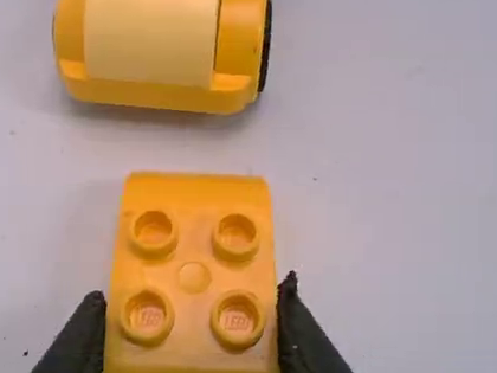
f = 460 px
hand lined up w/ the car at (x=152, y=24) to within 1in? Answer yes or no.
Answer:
No.
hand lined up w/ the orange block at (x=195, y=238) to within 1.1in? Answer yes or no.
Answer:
Yes.
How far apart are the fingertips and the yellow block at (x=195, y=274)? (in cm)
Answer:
1.3cm.
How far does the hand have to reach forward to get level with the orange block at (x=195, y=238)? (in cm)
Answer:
0.5cm.
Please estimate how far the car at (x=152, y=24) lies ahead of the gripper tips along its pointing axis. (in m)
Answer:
0.042m.
